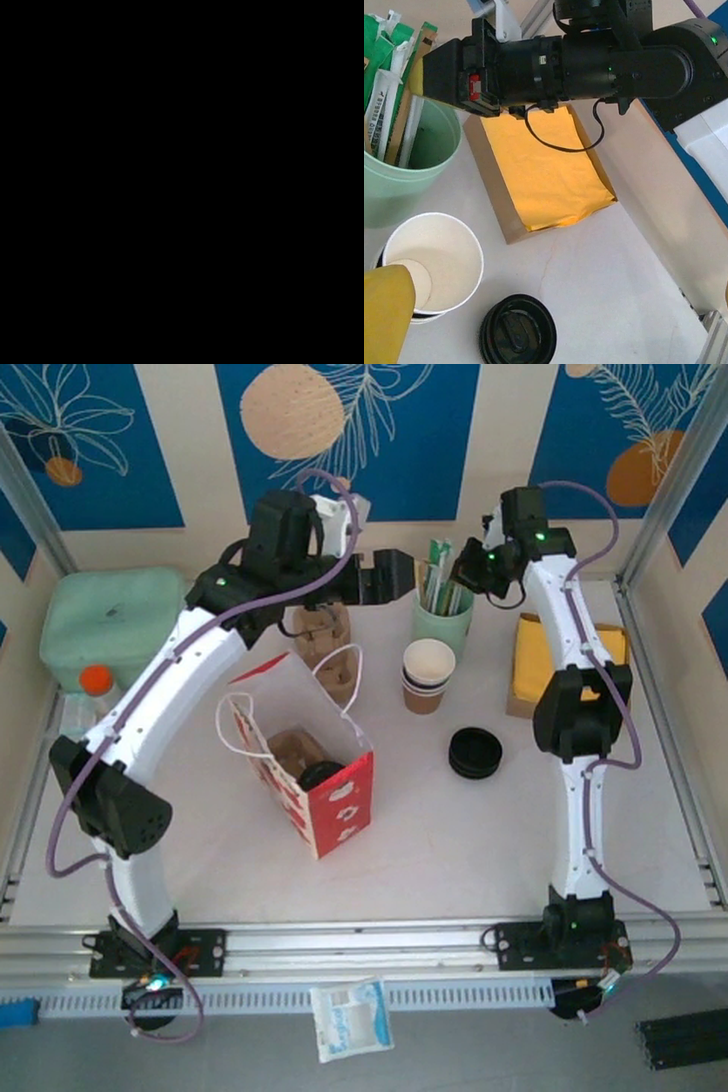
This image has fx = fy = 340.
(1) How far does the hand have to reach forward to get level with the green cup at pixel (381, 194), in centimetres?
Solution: Around 21.2 cm.
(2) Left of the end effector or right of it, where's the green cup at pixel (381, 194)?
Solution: Left.
